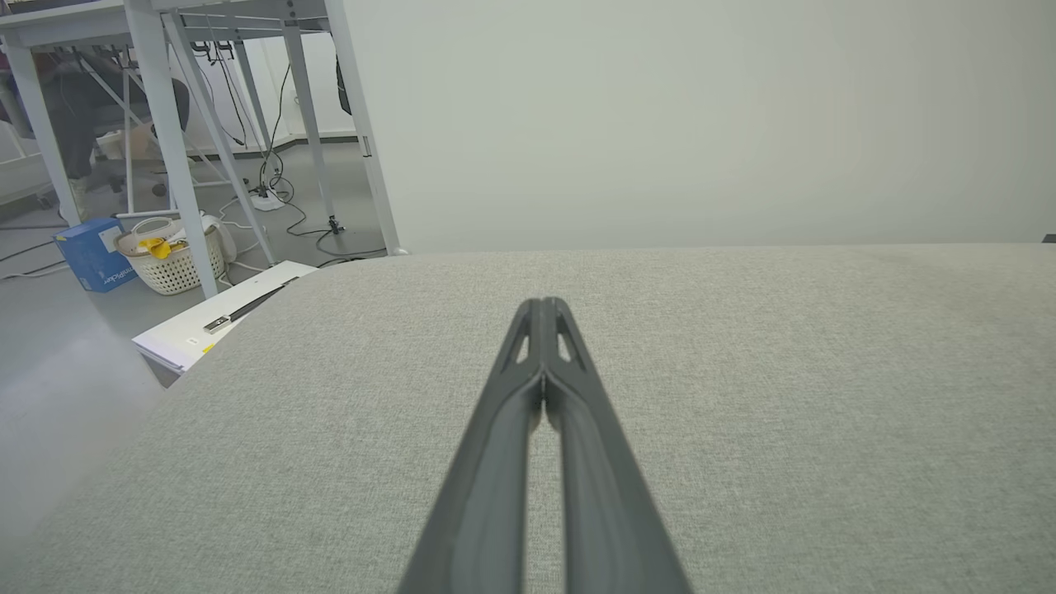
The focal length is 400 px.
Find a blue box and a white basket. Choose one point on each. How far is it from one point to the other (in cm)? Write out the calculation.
Blue box: pixel (101, 266), depth ≈ 101.2 cm
White basket: pixel (170, 275), depth ≈ 99.2 cm
Gap across the image ≈ 22.5 cm
Depth gap = 101.2 − 99.2 = 2.0 cm
Distance = √(gap across the image² + depth gap²) = √(22.5² + 2.0²) = 22.6 cm
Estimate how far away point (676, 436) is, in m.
0.23
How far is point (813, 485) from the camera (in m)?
0.20
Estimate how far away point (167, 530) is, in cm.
20.0
